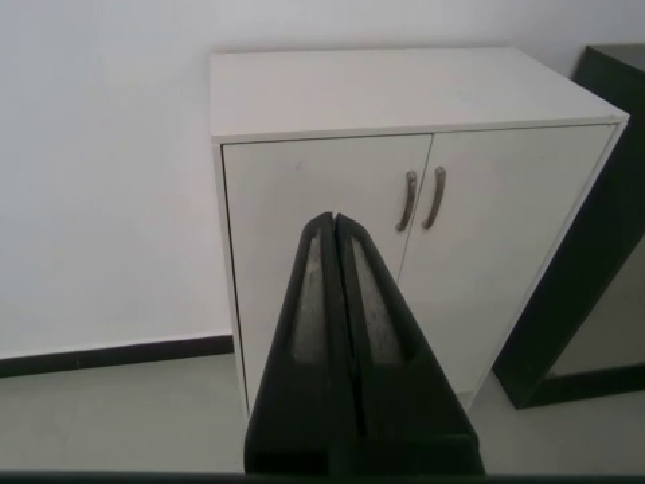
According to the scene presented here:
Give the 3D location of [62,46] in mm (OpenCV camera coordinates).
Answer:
(-428, -322, 697)

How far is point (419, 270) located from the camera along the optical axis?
76.5 centimetres

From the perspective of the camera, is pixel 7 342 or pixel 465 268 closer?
pixel 465 268

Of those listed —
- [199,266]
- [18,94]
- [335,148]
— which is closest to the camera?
[335,148]

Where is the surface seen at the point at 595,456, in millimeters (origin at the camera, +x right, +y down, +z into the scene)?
(735, 579, 1207)

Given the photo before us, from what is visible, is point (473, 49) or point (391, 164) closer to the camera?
point (391, 164)

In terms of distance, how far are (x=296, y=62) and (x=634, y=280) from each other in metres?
0.808

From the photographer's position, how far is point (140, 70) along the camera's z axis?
75.0 centimetres

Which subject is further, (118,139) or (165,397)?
(165,397)

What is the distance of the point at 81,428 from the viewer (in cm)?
110.9

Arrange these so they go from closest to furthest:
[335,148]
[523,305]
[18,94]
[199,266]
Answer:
1. [335,148]
2. [18,94]
3. [523,305]
4. [199,266]

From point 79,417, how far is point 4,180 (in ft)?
2.190

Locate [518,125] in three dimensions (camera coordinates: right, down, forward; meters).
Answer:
(0.264, -0.157, 0.609)

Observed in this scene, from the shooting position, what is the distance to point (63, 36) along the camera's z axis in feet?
2.260

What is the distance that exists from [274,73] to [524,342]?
36.78 inches

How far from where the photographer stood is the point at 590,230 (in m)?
0.928

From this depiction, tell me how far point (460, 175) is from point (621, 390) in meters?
1.116

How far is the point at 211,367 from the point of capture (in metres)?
1.257

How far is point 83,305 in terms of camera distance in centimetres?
107.6

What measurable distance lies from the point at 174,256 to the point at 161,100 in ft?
1.267

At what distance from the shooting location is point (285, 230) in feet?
2.067

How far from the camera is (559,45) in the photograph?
0.895 meters

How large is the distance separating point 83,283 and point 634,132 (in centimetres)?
119.1
